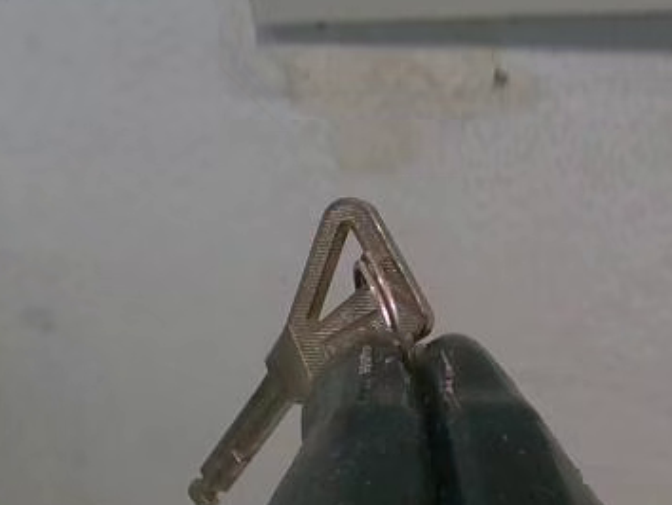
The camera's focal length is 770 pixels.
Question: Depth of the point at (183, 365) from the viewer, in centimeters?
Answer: 37.7 cm

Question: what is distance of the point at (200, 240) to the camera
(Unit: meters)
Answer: 0.336 m

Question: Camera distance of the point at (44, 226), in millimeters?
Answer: 399 mm

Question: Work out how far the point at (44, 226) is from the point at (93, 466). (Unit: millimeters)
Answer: 161 mm

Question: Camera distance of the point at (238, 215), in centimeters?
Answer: 31.7 cm

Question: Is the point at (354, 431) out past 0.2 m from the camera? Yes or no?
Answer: no

